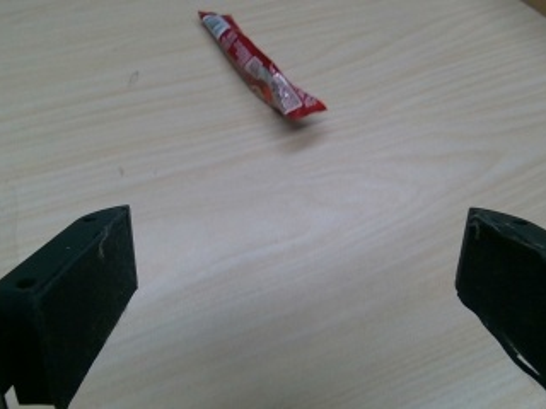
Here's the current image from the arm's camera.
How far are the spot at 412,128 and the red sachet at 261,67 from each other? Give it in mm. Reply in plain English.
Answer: The direct distance between the spot at 412,128 and the red sachet at 261,67 works out to 99 mm.
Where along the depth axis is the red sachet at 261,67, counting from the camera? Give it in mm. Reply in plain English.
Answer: In this image, the depth of the red sachet at 261,67 is roughly 223 mm.
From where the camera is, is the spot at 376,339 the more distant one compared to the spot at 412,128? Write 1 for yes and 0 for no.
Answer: 0
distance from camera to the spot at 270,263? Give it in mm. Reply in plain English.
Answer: From the viewpoint of this photo, the spot at 270,263 is 176 mm away.
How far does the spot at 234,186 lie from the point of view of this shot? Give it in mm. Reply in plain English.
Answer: The depth of the spot at 234,186 is 201 mm.
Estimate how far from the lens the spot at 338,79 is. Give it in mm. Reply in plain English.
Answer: The spot at 338,79 is at a depth of 254 mm.
